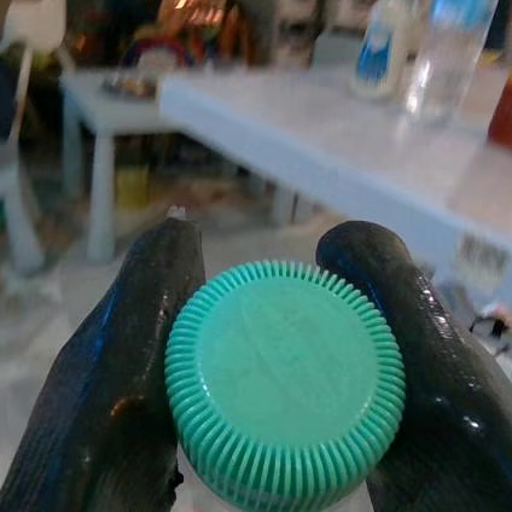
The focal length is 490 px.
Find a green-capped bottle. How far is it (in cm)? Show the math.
Location: (285, 382)
Opposite edges: (167, 386), (403, 386)
Size in the image = 403 - 167 = 236 px
Real size ≈ 3.0 cm
Depth = focal length * real size / size in the image = 490 * 3.0 / 236 = 6.2 cm
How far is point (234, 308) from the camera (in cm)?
6.7
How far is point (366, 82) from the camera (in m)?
0.57
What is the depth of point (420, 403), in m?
0.06
